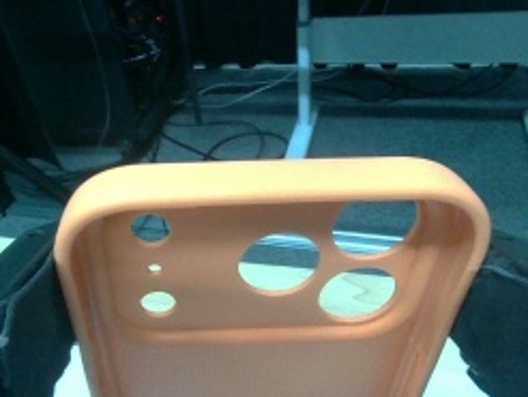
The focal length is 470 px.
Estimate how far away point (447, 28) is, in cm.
135.2
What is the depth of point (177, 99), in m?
1.937
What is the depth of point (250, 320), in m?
0.093
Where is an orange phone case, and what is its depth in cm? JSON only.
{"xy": [250, 387], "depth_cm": 10.0}
